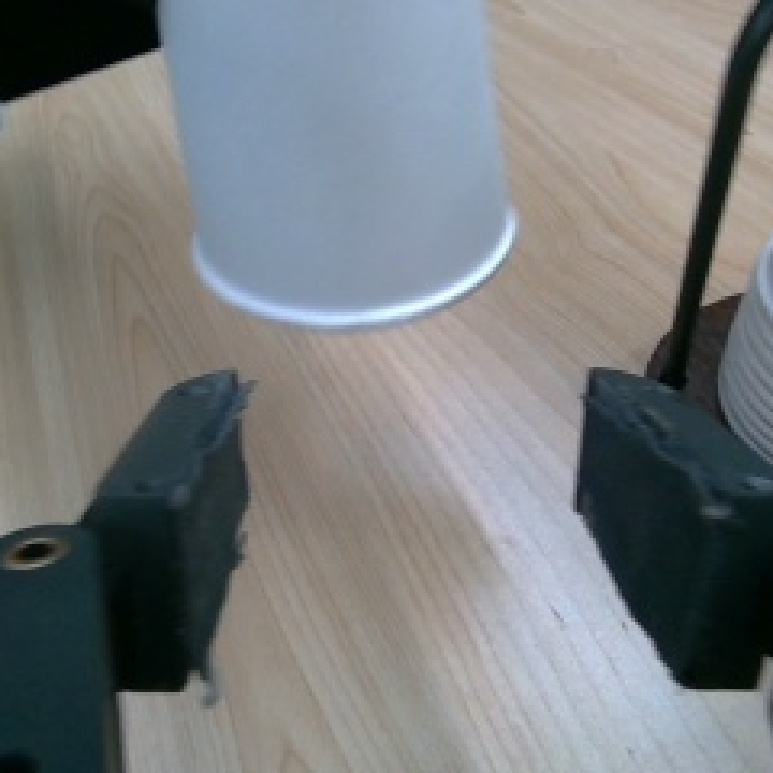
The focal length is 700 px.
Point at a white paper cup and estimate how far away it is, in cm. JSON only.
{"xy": [330, 91], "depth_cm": 11.8}
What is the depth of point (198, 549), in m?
0.08
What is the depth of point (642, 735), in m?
0.17
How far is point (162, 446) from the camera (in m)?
0.08
